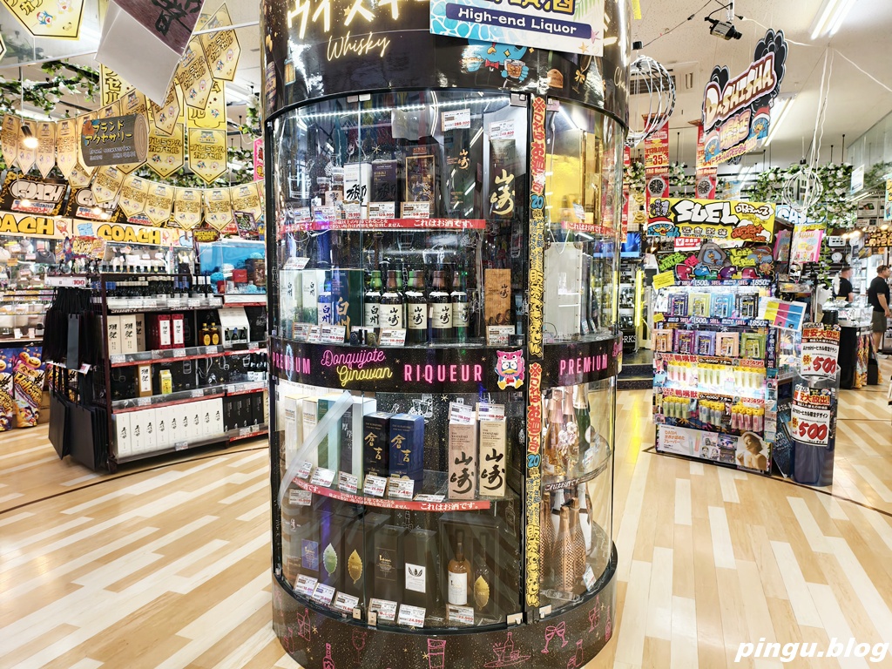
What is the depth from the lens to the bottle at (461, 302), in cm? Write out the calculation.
Edges: (458, 270), (461, 343)
True size across the view ≈ 28.2 cm
Size in the image = √((461 - 458)² + (343 - 270)²) = 73 px
Focal length ≈ 590 px
Depth = focal length · true size / size in the image = 590 · 28.2 / 73 = 227.9 cm
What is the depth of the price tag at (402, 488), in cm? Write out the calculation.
Edges: (387, 488), (413, 488)
True size across the view ≈ 10.1 cm
Size in the image = 413 - 387 = 26 px
Depth = focal length · true size / size in the image = 590 · 10.1 / 26 = 229.2 cm
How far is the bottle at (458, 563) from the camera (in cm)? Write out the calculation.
Edges: (459, 530), (459, 606)
True size across the view ≈ 30.4 cm
Size in the image = 606 - 530 = 76 px
Depth = focal length · true size / size in the image = 590 · 30.4 / 76 = 236.0 cm
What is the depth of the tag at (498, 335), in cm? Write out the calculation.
Edges: (486, 333), (514, 333)
True size across the view ≈ 10.6 cm
Size in the image = 514 - 486 = 28 px
Depth = focal length · true size / size in the image = 590 · 10.6 / 28 = 223.4 cm
